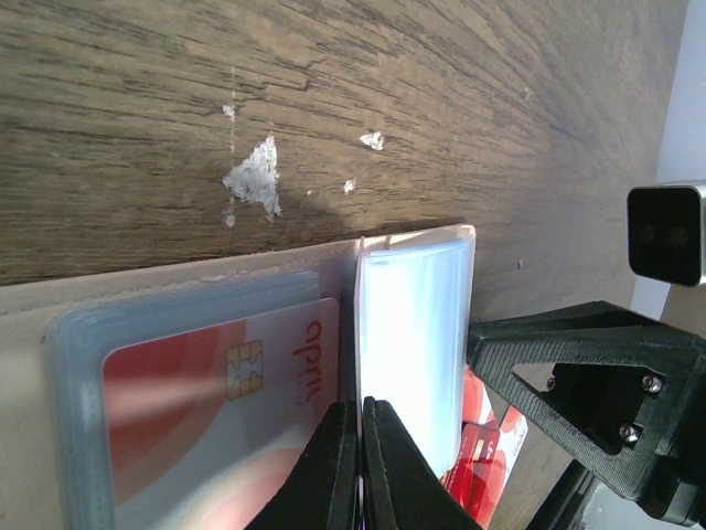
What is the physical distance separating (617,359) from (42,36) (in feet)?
0.605

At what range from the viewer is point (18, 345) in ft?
0.221

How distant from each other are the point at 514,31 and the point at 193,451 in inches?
7.70

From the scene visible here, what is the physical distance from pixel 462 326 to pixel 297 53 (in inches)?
4.70

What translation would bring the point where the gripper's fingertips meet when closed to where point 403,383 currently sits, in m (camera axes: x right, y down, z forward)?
(0.015, 0.006, 0.057)

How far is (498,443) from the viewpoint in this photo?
0.807ft

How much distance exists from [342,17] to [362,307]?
0.259 feet

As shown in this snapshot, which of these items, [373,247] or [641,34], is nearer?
[373,247]

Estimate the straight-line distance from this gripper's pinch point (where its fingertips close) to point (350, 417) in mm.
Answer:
14

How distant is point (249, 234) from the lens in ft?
0.324

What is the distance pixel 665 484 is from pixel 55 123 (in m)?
0.210

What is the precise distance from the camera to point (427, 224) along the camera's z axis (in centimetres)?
15.6

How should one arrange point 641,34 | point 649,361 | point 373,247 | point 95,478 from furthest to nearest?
point 641,34
point 649,361
point 373,247
point 95,478

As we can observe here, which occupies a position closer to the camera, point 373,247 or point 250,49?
point 250,49

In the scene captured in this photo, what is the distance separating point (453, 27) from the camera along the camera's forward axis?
148mm

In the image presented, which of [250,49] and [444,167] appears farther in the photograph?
[444,167]

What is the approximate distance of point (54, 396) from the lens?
0.072 m

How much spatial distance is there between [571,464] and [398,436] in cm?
48.0

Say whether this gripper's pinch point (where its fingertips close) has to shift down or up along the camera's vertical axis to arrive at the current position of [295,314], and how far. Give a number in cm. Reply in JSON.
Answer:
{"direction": "up", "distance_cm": 2.4}

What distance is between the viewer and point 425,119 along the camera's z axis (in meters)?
0.144

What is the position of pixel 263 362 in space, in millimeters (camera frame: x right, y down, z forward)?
(-21, 21, 98)

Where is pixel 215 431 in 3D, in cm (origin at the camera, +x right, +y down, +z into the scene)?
(-3.0, 3.4, 9.0)

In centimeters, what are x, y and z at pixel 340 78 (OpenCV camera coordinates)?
(-0.4, -4.9, 11.2)

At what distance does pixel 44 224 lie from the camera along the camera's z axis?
6.9 centimetres

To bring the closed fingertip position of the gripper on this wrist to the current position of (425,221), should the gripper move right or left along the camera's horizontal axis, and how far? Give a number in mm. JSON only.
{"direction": "right", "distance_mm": 24}

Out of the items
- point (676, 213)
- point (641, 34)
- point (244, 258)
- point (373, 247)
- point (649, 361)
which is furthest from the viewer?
point (641, 34)

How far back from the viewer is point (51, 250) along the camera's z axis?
70 millimetres
